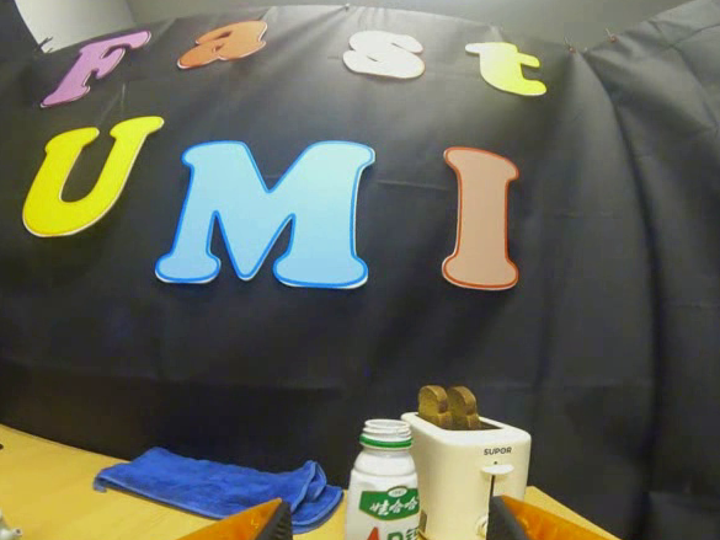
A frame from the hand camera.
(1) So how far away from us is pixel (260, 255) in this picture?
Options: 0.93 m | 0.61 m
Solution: 0.61 m
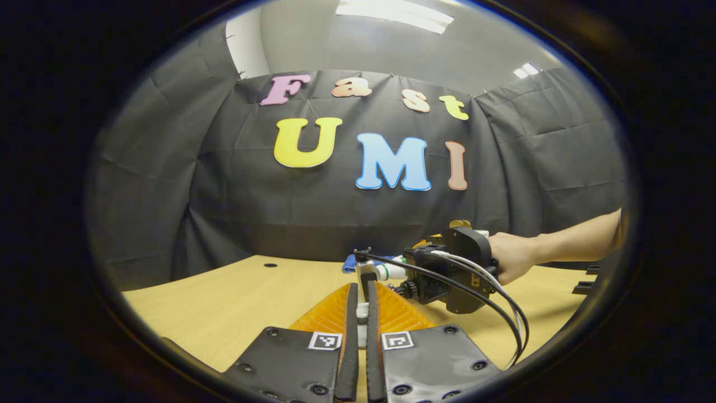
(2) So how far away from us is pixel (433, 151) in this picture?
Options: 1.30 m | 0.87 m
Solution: 0.87 m
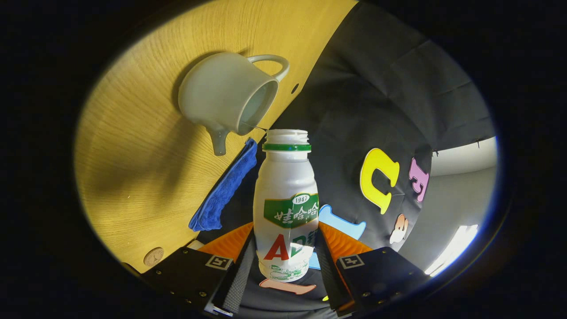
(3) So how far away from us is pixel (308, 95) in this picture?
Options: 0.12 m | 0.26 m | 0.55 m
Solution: 0.55 m
